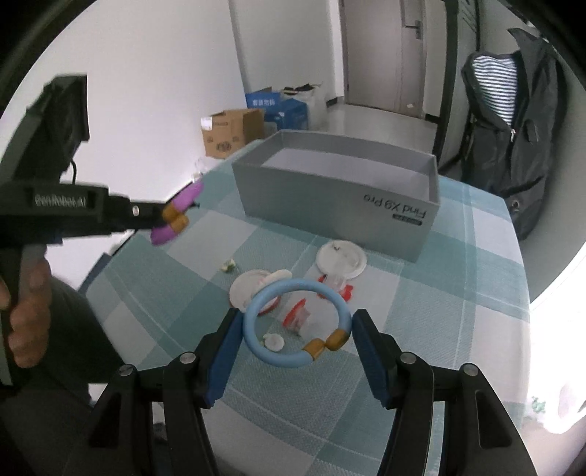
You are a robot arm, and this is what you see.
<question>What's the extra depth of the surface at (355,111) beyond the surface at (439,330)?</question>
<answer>Something like 167.9 cm.</answer>
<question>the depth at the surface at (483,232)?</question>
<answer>It's about 19.0 cm away.</answer>
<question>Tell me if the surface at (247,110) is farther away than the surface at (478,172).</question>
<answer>yes</answer>
